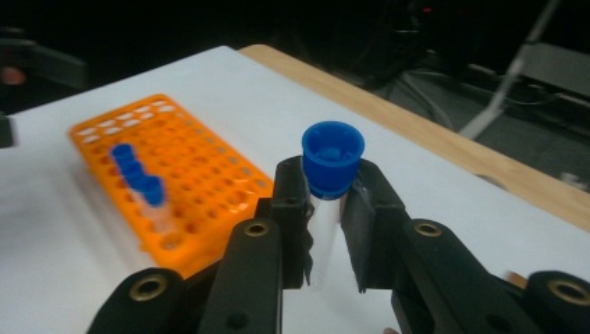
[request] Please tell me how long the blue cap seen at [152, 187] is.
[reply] 2.1 centimeters
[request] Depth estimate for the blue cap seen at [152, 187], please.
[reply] 20.2 centimeters
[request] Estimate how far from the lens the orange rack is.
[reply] 29.6 centimeters
